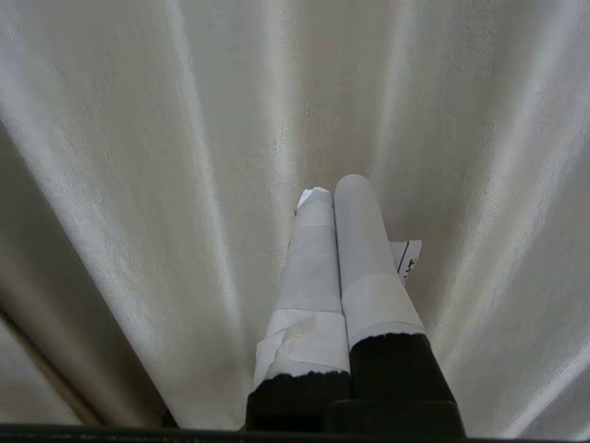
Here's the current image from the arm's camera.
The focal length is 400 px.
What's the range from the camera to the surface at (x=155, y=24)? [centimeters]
32.7
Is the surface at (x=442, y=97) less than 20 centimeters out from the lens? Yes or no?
no
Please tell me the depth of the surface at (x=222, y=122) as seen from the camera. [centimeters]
38.6
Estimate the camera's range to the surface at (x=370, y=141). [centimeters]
40.1
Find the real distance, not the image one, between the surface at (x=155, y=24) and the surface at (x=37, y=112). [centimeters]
14.2
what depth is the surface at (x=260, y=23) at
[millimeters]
320
